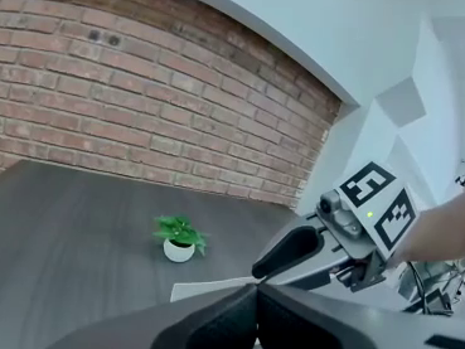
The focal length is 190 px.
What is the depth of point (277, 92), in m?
0.793
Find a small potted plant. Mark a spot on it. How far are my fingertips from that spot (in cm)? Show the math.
Where the fingertips would meet: pixel (265, 277), depth ≈ 11.0 cm
Small potted plant: pixel (183, 240), depth ≈ 34.5 cm
Ahead = object depth − fingertip depth = 34.5 − 11.0 = 23.5 cm
Right of the fingertips ≈ -13.9 cm
Down from the fingertips ≈ 4.2 cm
Total distance = √(ahead² + right² + down²) = √(23.5² + (-13.9)² + 4.2²) = 27.6 cm
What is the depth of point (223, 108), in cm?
71.7
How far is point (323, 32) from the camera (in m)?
0.612
